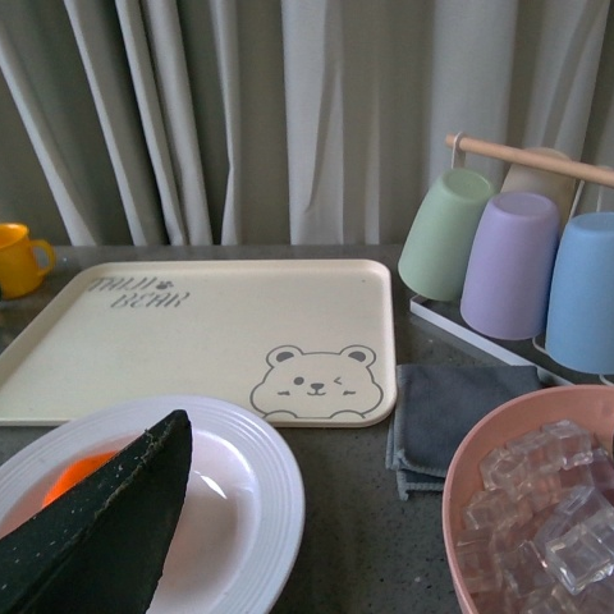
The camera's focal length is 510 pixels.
How much farther forward along the tool axis is the grey cloth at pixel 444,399 than the fingertips (millimeters)? No need to be exact.

254 millimetres.

Where is the grey cloth left-right relative to the gripper fingers, and how far (millimeters)? No need to be exact.

Right by 60 millimetres.

The plate at pixel 237,540: how far above or below the gripper axis, as the wrist camera sees it (millimeters)? No need to be exact.

Down by 220 millimetres.

Horizontally speaking, is the plate at pixel 237,540 right of the tool tip?

Nope.

Still short of the rack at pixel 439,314 after the jaws advance 200 millimetres straight ahead?

Yep.

How deep is the tray at pixel 288,339 relative to the fingertips, in the gripper's pointing direction (millimeters)? No need to be exact.

358 millimetres.

Can you tell how far the plate at pixel 237,540 is from the camera (millimeters)? No need to be exact.

325 millimetres.

am i left of the tray at pixel 288,339

Nope.

